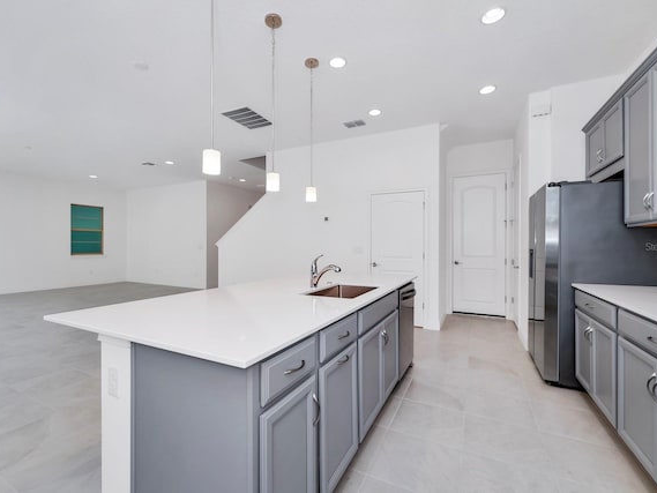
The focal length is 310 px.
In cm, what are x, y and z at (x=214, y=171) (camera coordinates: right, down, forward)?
(-77, -50, 206)

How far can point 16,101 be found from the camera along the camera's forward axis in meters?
3.63

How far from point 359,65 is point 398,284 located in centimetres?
214

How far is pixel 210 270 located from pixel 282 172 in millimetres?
4252

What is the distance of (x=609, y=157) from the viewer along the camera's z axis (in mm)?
2669

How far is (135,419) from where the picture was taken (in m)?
1.29

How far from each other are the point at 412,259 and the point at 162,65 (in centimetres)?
386

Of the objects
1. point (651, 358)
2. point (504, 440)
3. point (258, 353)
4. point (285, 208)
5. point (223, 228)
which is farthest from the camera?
point (223, 228)

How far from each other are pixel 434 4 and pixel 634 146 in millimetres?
1753

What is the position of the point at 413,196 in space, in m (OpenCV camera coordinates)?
(1.26, -0.73, 4.63)

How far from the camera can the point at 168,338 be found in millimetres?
1164

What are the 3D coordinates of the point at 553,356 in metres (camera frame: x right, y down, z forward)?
(1.96, 0.96, 2.76)

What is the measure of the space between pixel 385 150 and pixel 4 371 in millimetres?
5212

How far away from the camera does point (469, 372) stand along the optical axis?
10.1ft

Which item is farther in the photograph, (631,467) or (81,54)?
(81,54)

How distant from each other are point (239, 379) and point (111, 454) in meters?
0.92

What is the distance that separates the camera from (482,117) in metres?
4.24

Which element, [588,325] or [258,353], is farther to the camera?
[588,325]

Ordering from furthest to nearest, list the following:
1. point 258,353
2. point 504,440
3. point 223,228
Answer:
point 223,228 > point 504,440 > point 258,353

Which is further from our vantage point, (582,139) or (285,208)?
(285,208)

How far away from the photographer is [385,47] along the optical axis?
275cm

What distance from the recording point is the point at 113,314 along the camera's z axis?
1.53 meters

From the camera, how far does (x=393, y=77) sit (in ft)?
10.7
